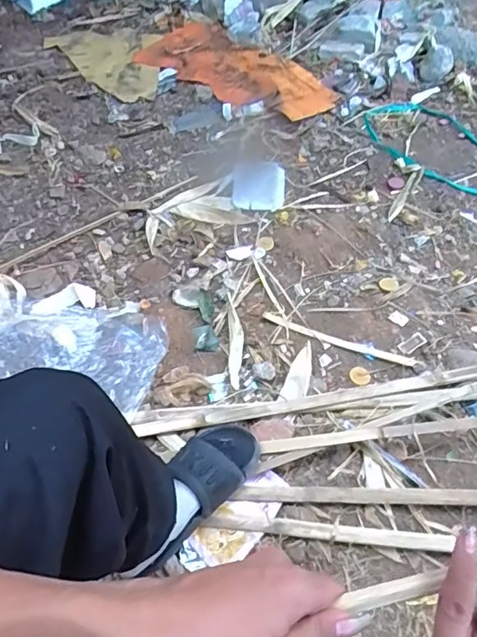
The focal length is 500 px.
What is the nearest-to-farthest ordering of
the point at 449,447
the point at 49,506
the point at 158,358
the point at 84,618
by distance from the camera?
the point at 84,618, the point at 49,506, the point at 449,447, the point at 158,358

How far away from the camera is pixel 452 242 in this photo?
1073mm

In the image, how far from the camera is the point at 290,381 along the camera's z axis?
2.996 feet

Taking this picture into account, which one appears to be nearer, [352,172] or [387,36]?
[352,172]

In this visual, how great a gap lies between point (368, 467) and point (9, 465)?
0.63 metres

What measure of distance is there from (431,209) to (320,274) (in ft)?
1.03

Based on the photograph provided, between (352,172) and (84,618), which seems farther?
(352,172)

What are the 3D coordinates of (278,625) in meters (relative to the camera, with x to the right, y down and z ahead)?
(0.022, 0.170, 0.276)

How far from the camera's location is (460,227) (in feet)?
3.59

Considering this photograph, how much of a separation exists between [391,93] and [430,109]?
116 mm

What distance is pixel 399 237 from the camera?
1.09m

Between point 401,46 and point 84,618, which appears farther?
point 401,46

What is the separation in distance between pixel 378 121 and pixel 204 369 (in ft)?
2.75

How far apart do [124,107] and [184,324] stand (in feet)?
2.54

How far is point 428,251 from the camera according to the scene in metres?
1.07

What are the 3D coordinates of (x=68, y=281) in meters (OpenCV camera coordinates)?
(-0.373, -0.081, 1.090)

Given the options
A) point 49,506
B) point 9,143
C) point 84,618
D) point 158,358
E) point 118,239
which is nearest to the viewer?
point 84,618

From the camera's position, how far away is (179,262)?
110.3cm

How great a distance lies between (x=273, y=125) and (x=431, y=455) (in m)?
0.91

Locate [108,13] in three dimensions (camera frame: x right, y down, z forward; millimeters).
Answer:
(-434, -1016, 1653)

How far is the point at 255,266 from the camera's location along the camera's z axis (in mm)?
1074

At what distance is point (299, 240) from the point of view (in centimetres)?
110.1

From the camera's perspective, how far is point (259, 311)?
39.75 inches
